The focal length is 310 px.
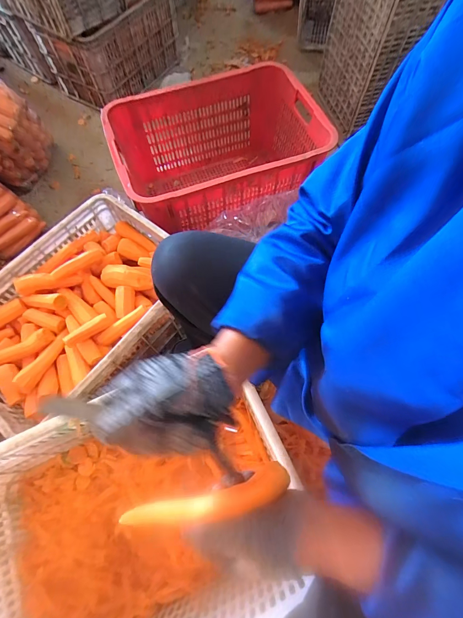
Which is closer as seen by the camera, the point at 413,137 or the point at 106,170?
the point at 413,137

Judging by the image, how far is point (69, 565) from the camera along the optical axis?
26.34 inches

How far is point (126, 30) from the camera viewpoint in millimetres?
1759

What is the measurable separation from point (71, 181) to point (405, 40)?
1.328 meters

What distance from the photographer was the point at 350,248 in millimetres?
278

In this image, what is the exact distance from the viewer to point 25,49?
1.715m

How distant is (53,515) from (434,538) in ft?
2.556

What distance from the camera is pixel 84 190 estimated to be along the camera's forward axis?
4.375 ft

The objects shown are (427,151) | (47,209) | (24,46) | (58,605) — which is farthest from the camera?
(24,46)

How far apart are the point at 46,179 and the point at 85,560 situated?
4.366 ft

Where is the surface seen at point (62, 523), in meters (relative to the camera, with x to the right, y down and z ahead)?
(-0.375, 0.477, 0.689)

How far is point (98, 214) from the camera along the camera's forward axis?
0.877 m

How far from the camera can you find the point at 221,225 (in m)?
0.884

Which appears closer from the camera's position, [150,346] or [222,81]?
[150,346]

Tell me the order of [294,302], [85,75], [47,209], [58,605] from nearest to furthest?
[294,302] → [58,605] → [47,209] → [85,75]

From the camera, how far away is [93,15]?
1.312 meters

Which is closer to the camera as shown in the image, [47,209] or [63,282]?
[63,282]

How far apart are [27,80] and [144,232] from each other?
1758 millimetres

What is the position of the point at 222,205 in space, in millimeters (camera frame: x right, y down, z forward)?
(-27, -305, 916)

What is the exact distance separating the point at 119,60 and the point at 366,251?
1.845 metres

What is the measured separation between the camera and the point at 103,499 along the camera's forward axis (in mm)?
711

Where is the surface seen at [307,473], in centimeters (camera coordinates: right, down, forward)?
(19.0, 41.0, 77.4)
